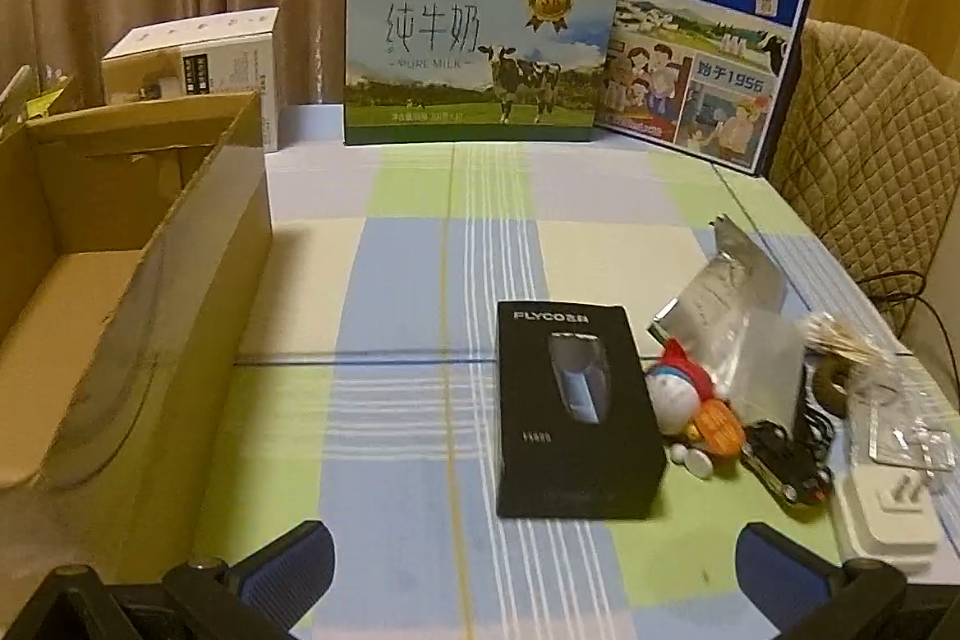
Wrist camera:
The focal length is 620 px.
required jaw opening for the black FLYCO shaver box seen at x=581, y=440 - 7.8 centimeters
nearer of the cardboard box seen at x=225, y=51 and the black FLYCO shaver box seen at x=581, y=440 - the black FLYCO shaver box
